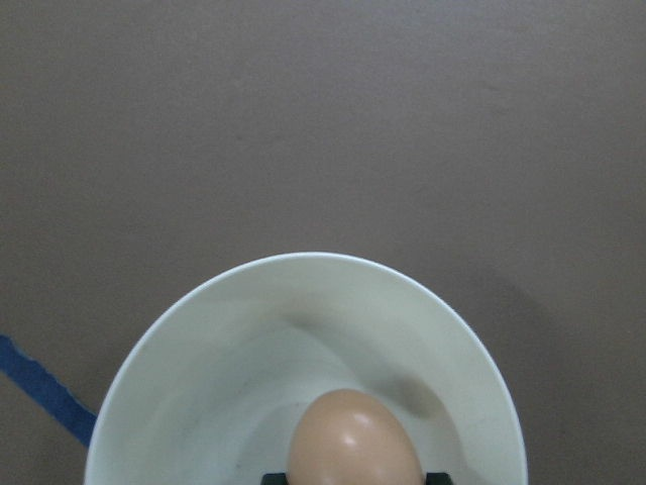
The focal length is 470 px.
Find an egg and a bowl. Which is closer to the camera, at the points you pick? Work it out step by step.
Egg: at (352, 441), depth ≈ 14.8 cm
Bowl: at (303, 333), depth ≈ 18.1 cm
Comparison: 14.8 < 18.1
Closer: egg
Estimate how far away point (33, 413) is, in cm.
16.4
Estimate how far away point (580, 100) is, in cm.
23.3
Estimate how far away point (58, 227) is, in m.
0.182
